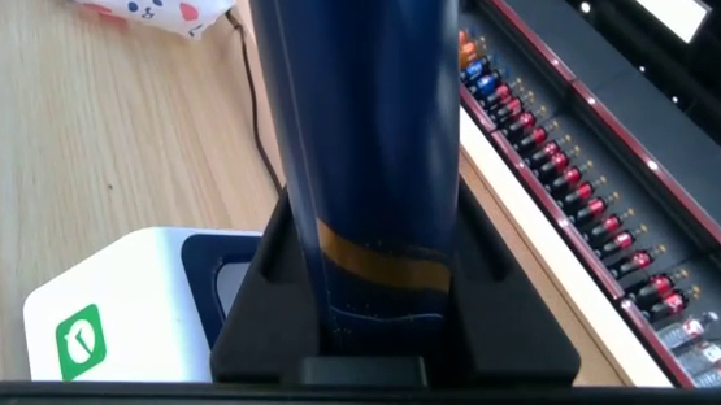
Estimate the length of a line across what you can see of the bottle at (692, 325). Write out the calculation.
Physical size ≈ 20.6 cm
Edges: (662, 341), (716, 314)
Size in the image = sqrt((716 - 662)^2 + (341 - 314)^2) = 60 px
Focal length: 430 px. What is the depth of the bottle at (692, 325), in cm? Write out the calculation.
Depth = focal length * physical size / size in the image = 430 * 20.6 / 60 = 147.6 cm
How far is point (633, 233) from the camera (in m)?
1.60
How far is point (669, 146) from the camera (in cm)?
169.7
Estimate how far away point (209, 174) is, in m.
0.29
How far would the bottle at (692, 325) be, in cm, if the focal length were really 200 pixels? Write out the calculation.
Depth = focal length * physical size / size in the image = 200 * 20.6 / 60 = 68.7 cm
